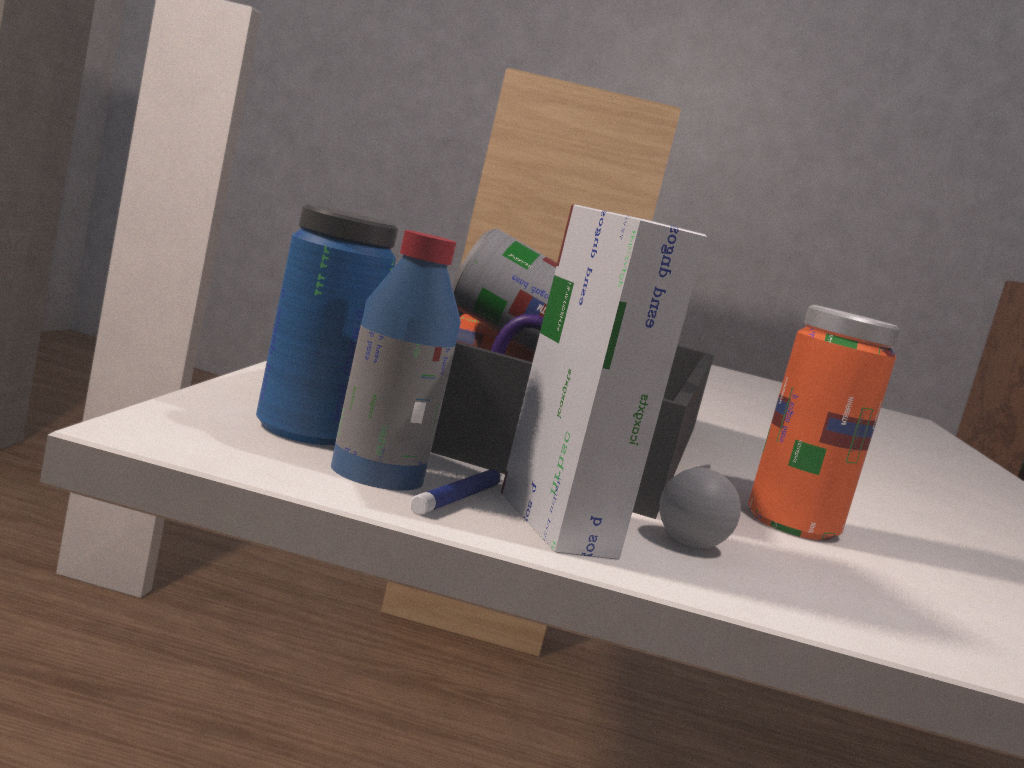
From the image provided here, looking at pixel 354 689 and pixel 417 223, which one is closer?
pixel 354 689

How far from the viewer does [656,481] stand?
2.184ft

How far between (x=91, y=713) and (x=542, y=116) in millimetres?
1291

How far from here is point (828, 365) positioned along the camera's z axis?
0.691 m

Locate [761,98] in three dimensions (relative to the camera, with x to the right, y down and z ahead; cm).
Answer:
(79.0, -90.4, 332.8)

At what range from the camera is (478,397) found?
2.253 feet

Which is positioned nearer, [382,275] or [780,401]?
[382,275]

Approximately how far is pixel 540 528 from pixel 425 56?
10.784 ft

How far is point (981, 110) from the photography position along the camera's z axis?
10.359 ft

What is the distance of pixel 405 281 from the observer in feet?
1.910

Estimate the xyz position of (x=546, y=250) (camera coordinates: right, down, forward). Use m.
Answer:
(0.067, -0.259, 2.038)

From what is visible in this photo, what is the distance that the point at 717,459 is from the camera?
90.9 centimetres

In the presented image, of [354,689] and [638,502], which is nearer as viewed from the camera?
[638,502]

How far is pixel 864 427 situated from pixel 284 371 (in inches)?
14.93

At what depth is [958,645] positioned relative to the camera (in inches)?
22.21

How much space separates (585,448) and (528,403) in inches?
3.33

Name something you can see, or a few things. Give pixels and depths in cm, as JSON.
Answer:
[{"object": "jar", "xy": [321, 320], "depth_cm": 62.9}, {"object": "pen", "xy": [454, 491], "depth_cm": 59.1}]

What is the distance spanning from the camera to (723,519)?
604mm
